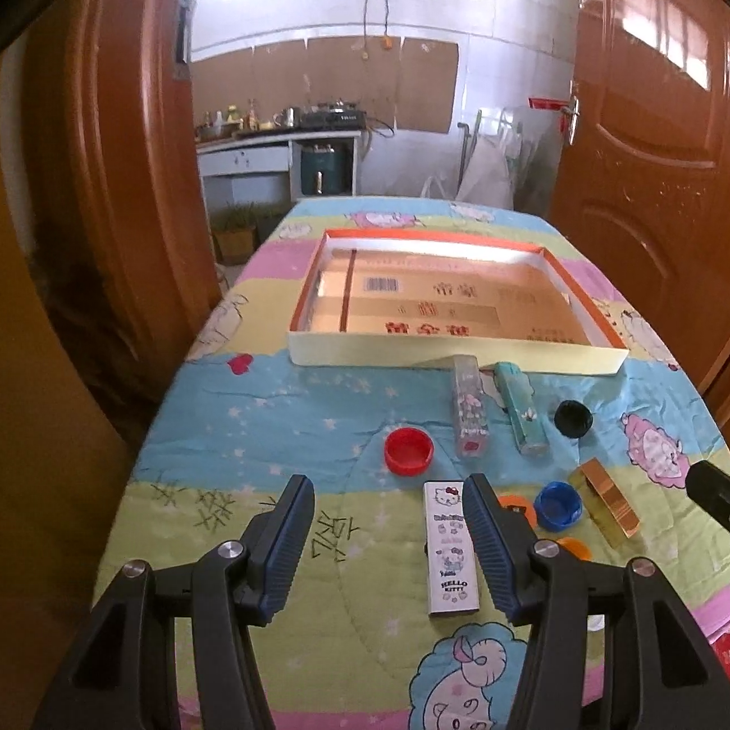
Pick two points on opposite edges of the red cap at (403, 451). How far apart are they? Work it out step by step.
Physical span ≈ 3.1 cm
Edge pixels: (384, 451), (433, 451)
Apparent span = 433 − 384 = 49 px
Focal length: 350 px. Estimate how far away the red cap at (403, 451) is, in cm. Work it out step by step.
Distance = focal length × physical span ÷ apparent span = 350 × 3.1 ÷ 49 = 22.1 cm
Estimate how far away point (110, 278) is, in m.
0.180
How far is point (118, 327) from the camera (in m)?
0.199
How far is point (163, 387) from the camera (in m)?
0.248
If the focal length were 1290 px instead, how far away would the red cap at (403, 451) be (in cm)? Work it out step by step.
Distance = focal length × physical span ÷ apparent span = 1290 × 3.1 ÷ 49 = 81.6 cm
